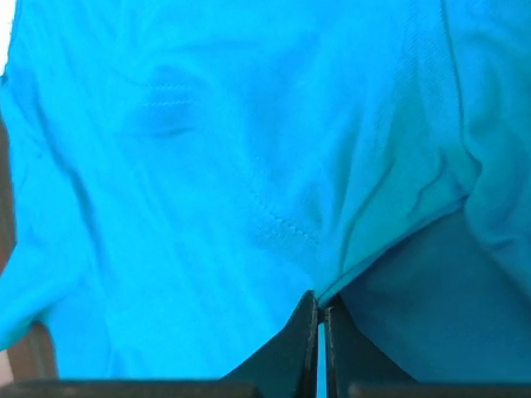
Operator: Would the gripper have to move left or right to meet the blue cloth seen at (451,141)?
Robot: right
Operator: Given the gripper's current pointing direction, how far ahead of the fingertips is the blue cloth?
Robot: about 1.3 cm
